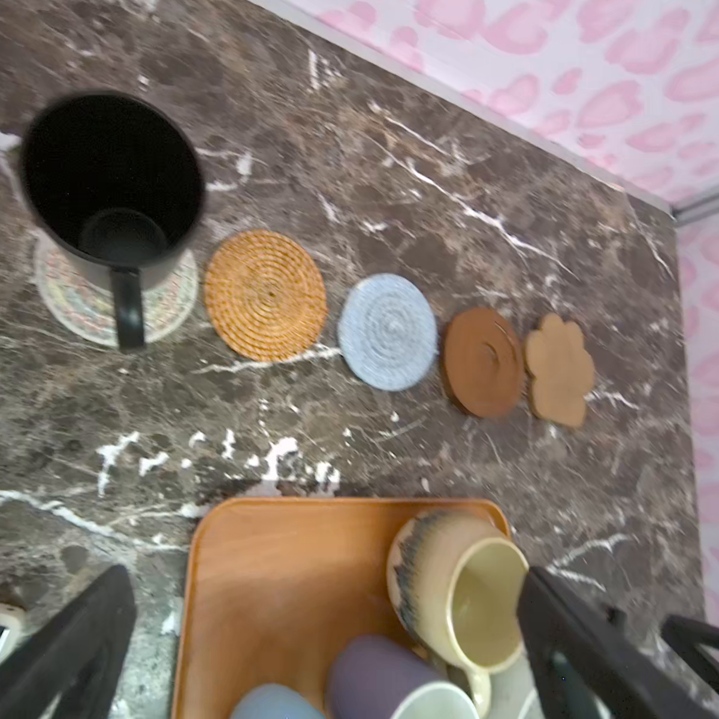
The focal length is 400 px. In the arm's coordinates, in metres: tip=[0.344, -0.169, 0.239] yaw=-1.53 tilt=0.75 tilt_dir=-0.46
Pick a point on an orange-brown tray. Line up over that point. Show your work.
Orange-brown tray: pixel (287, 560)
Going straight down, the gripper lands at: (191, 485)
Gap right in the image ≈ 0.075 m
Gap up in the image ≈ -0.057 m
Image right, in the arm's axes = (cos(yaw), sin(yaw)) = (cos(-1.53), sin(-1.53)) = (0.041, -0.999)
Image up, in the arm's axes = (-sin(yaw), cos(yaw)) = (0.999, 0.041)
Move = gap right · image right + gap up · image up = 0.075 · (0.041, -0.999) + (-0.057) · (0.999, 0.041) = (-0.054, -0.077) m
Goal = tip + move = (0.344, -0.169) + (-0.054, -0.077) = (0.290, -0.246) m
Length of the move = √((-0.054)² + (-0.077)²) = 0.094 m
Lined up to begin with (within 0.02 m)? 0.094 ≥ 0.02, so no
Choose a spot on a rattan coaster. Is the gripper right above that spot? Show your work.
Rattan coaster: pixel (263, 278)
Going straight down, the gripper lands at: (191, 485)
Gap right in the image ≈ 0.048 m
Gap up in the image ≈ 0.157 m
Image right, in the arm's axes = (cos(yaw), sin(yaw)) = (cos(-1.53), sin(-1.53)) = (0.041, -0.999)
Image up, in the arm's axes = (-sin(yaw), cos(yaw)) = (0.999, 0.041)
Move = gap right · image right + gap up · image up = 0.048 · (0.041, -0.999) + 0.157 · (0.999, 0.041) = (0.159, -0.042) m
Goal = tip + move = (0.344, -0.169) + (0.159, -0.042) = (0.503, -0.211) m
Length of the move = √(0.159² + (-0.042)²) = 0.164 m
Lined up (within 0.02 m)? 0.164 ≥ 0.02, so no
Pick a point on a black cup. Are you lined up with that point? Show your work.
Black cup: pixel (111, 173)
Going straight down, the gripper lands at: (191, 485)
Gap right in the image ≈ -0.066 m
Gap up in the image ≈ 0.191 m
Image right, in the arm's axes = (cos(yaw), sin(yaw)) = (cos(-1.53), sin(-1.53)) = (0.041, -0.999)
Image up, in the arm's axes = (-sin(yaw), cos(yaw)) = (0.999, 0.041)
Move = gap right · image right + gap up · image up = -0.066 · (0.041, -0.999) + 0.191 · (0.999, 0.041) = (0.188, 0.074) m
Goal = tip + move = (0.344, -0.169) + (0.188, 0.074) = (0.532, -0.095) m
Length of the move = √(0.188² + 0.074²) = 0.202 m
Lined up (within 0.02 m)? 0.202 ≥ 0.02, so no
